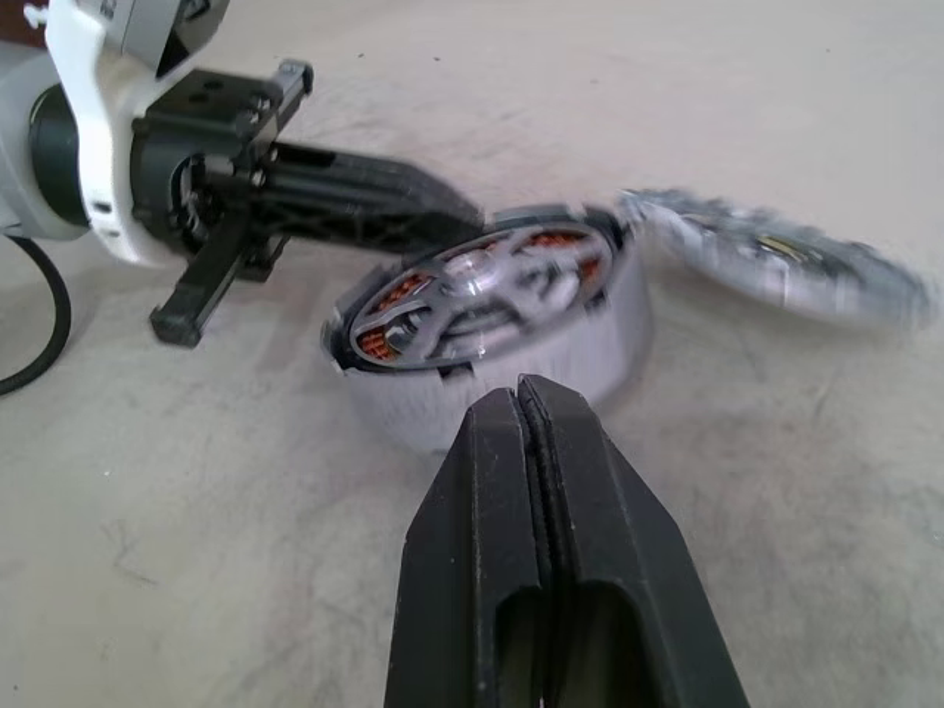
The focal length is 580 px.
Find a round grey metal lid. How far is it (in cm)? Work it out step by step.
Position in the image: (785, 264)
Opposite edges: (622, 205), (933, 315)
Size in pixels = √((933 − 622)² + (315 − 205)²) = 330 px
True size ≈ 9.5 cm
Depth = focal length × true size / size in pixels = 580 × 9.5 / 330 = 16.7 cm
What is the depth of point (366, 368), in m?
0.158
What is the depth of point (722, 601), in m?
0.130
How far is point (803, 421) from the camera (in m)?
0.155
